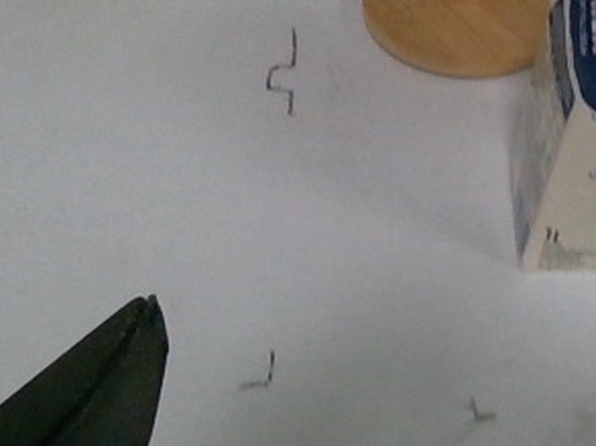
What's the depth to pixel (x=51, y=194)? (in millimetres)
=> 408
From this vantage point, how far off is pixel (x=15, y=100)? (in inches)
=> 17.8
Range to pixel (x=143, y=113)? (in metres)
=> 0.438
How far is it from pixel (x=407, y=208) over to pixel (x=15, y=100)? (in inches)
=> 8.7
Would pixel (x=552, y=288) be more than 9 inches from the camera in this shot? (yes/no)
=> Yes
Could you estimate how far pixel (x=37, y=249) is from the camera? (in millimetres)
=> 388
